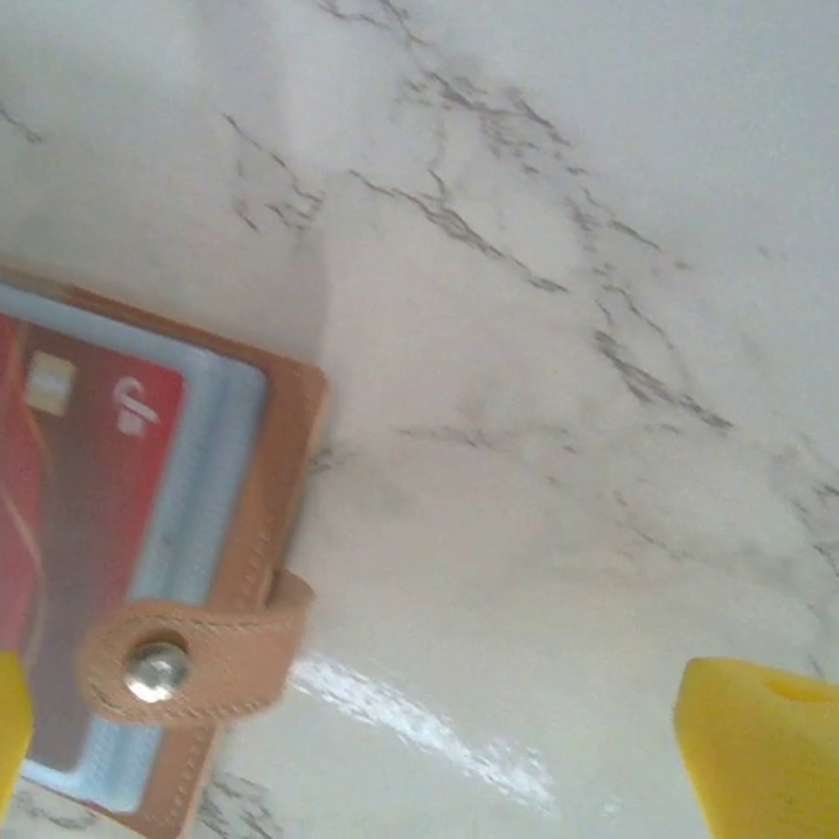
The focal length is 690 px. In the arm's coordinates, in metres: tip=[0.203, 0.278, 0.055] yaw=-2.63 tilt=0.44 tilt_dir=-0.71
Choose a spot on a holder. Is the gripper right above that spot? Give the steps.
Holder: at (236, 525)
Going straight down, the gripper lands at: (390, 601)
Error right in the image ≈ -0.027 m
Error up in the image ≈ 0.017 m
Image right, in the arm's axes = (cos(yaw), sin(yaw)) = (cos(-2.63), sin(-2.63)) = (-0.872, -0.490)
Image up, in the arm's axes = (-sin(yaw), cos(yaw)) = (0.490, -0.872)
Move = error right × image right + error up × image up = -0.027 × (-0.872, -0.490) + 0.017 × (0.490, -0.872) = (0.032, -0.002) m
Target = tip + move = (0.203, 0.278) + (0.032, -0.002) = (0.235, 0.276) m
Length of the move = √(0.032² + (-0.002)²) = 0.032 m
Lined up (within 0.02 m)? 0.032 ≥ 0.02, so no
